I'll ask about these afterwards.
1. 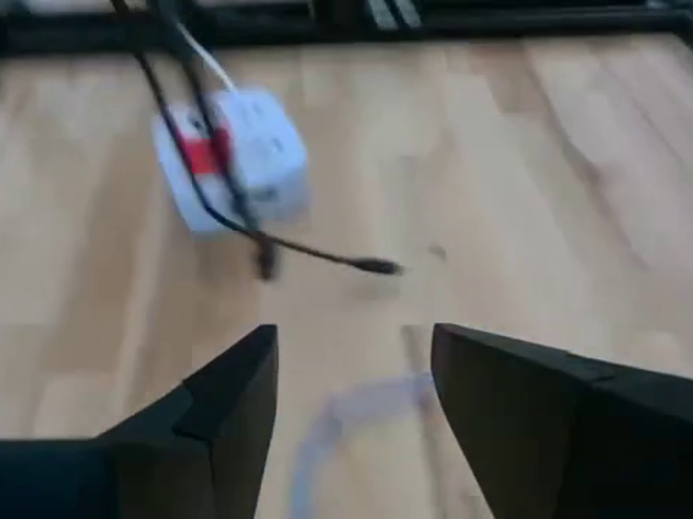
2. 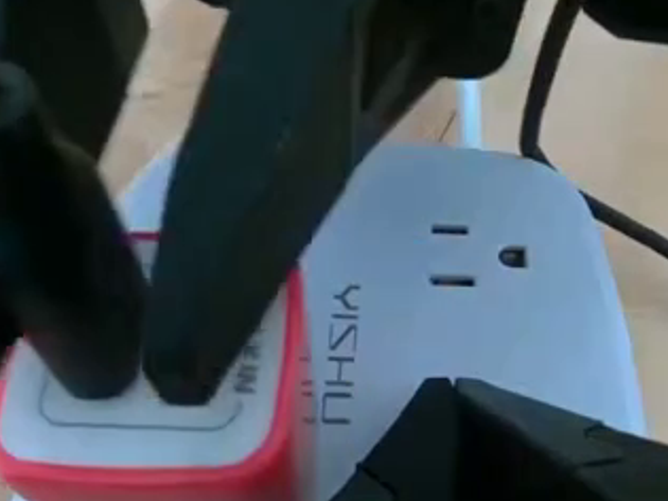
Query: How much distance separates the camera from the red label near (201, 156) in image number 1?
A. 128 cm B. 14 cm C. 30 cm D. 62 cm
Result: C.
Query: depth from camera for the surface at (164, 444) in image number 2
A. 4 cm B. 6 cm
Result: B.
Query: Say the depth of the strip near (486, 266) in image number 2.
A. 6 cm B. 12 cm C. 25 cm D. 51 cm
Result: B.
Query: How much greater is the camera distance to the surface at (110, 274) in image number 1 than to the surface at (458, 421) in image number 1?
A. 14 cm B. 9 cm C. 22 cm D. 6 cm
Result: C.
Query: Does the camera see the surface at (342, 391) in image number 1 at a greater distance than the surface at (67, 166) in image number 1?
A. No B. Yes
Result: A.
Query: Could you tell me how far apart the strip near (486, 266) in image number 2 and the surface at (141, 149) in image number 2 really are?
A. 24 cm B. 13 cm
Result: B.
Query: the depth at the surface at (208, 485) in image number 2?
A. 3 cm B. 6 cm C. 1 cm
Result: B.
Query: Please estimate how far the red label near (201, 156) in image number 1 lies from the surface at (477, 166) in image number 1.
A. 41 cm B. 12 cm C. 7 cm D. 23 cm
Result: D.
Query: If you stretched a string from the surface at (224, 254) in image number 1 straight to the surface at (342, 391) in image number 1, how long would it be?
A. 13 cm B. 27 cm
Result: A.
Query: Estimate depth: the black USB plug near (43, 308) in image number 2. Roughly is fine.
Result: 6 cm
